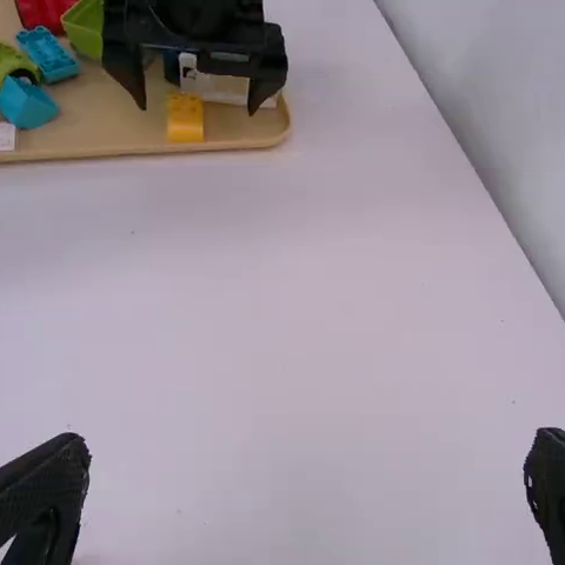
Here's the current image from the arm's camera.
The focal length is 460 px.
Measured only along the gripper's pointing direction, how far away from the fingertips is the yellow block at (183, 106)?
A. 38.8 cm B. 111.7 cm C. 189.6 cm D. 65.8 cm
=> A
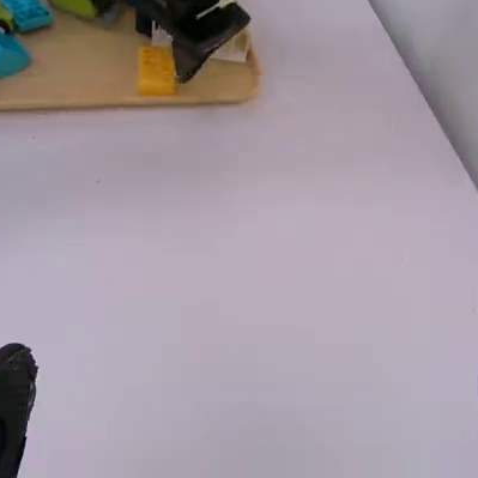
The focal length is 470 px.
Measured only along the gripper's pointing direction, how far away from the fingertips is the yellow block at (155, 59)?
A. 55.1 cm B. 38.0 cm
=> B
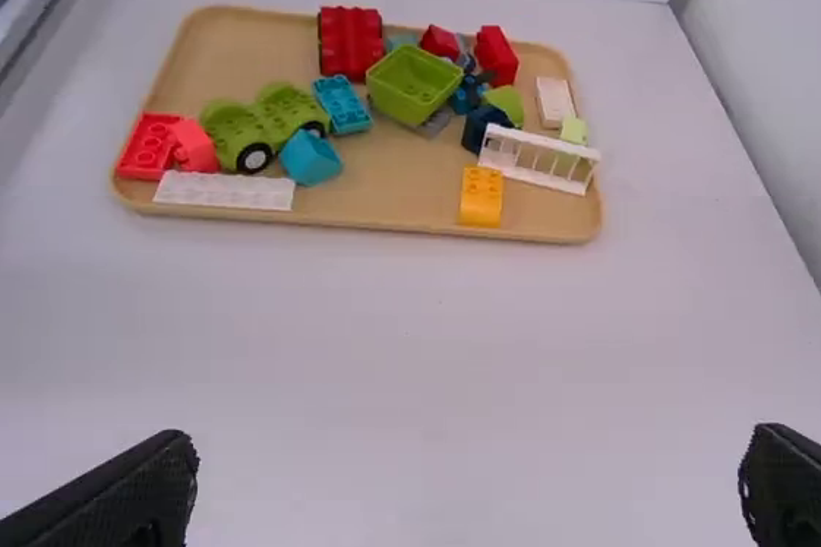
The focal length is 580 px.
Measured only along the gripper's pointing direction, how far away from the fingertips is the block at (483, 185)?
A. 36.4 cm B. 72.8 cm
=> A
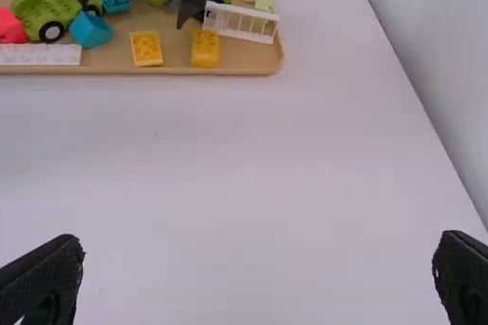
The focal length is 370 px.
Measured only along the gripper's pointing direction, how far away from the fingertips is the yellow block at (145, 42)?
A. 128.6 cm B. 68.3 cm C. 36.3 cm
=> C
